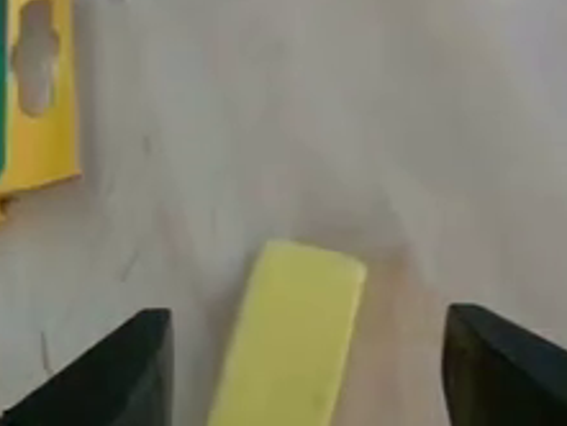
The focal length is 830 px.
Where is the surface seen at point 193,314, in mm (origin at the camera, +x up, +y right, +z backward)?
(-21, -18, -171)

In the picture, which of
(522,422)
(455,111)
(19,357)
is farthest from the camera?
(455,111)

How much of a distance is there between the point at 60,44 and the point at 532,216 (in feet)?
0.36

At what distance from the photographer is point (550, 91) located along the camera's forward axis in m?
0.19

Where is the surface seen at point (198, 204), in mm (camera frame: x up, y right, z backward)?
(2, -18, -181)

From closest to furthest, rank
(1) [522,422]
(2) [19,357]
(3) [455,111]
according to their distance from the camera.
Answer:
(1) [522,422] < (2) [19,357] < (3) [455,111]

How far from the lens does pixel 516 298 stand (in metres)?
0.17

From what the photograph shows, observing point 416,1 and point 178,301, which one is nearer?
point 178,301

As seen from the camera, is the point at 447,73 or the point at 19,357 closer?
the point at 19,357

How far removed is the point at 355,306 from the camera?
16.9 centimetres

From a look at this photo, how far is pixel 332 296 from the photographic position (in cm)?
17.0

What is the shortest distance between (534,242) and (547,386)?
3.84 inches

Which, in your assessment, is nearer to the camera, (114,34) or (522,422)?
(522,422)

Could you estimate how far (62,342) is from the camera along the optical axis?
168mm

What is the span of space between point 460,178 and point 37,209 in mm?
92

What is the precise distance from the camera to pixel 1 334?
0.17 m

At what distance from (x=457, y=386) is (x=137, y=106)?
109 millimetres

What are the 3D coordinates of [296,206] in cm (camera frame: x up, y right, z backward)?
(0.1, 0.3, -18.1)

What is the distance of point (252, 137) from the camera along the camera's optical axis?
0.19 m

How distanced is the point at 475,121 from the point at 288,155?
0.04 metres

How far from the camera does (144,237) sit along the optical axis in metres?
0.18

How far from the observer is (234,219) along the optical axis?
0.18m

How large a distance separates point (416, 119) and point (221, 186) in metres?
0.05
